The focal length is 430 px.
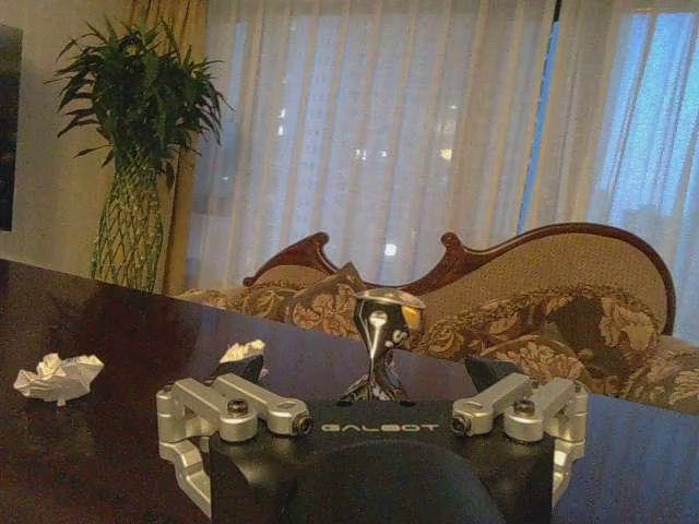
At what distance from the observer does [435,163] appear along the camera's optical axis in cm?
236.5

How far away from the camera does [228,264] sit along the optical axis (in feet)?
9.130

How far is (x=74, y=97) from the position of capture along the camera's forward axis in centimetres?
198.5

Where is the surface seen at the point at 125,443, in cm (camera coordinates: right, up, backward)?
(-13.1, -10.7, -25.3)

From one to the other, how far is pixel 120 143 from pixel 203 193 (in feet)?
2.738

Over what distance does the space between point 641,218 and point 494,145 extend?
2.635 feet

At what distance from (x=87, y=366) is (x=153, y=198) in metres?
1.998

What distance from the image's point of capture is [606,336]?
1306 mm

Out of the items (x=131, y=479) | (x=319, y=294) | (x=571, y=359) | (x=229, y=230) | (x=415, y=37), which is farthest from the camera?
(x=229, y=230)

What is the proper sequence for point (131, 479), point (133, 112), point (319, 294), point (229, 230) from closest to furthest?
point (131, 479) < point (319, 294) < point (133, 112) < point (229, 230)

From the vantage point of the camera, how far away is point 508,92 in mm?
2229

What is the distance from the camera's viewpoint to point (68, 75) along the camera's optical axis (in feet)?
8.070

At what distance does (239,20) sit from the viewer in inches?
104.42

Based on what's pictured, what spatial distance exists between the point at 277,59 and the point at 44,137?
1.414m

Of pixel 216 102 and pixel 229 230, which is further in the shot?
pixel 229 230

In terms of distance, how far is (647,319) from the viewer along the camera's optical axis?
4.311 ft

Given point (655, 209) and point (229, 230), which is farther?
point (229, 230)

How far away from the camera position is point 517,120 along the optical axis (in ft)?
7.299

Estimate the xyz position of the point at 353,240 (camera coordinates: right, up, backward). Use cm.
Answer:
(4.8, 14.2, -253.3)

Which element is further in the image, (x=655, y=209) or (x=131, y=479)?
(x=655, y=209)

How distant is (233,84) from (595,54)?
2047mm

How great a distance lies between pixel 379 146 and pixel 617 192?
1.251 m

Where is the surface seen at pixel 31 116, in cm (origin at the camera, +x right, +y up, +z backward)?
(-172.1, 81.4, -231.8)
